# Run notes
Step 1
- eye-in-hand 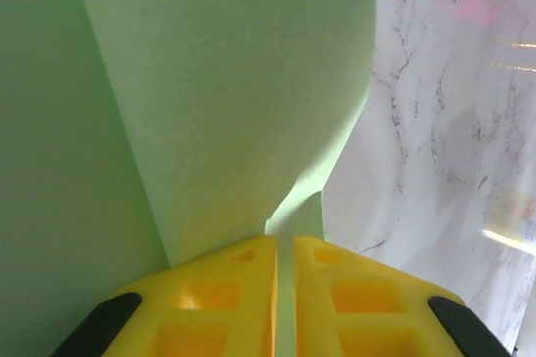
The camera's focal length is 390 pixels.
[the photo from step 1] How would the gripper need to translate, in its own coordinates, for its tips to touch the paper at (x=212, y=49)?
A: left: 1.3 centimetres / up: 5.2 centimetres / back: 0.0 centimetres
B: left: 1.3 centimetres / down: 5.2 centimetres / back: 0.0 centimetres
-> A: left: 1.3 centimetres / up: 5.2 centimetres / back: 0.0 centimetres
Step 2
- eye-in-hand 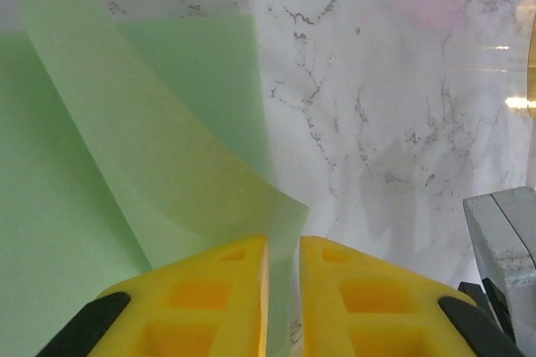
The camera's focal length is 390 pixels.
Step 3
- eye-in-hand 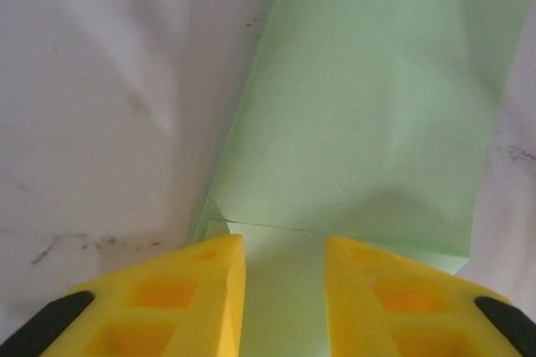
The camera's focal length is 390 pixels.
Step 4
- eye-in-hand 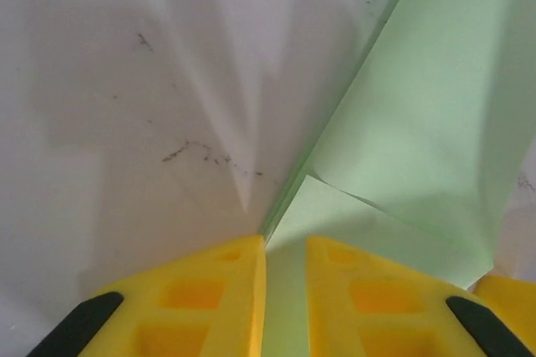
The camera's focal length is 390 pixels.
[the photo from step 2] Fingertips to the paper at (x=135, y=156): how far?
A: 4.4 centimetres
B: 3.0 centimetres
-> A: 4.4 centimetres
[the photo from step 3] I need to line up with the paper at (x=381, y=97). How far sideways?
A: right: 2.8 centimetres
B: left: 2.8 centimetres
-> A: right: 2.8 centimetres
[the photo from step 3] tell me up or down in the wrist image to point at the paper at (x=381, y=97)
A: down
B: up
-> B: up
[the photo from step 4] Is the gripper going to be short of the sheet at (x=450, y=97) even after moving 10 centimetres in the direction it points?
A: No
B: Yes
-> A: No
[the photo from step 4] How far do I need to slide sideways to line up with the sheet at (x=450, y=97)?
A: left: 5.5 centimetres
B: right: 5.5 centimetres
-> B: right: 5.5 centimetres
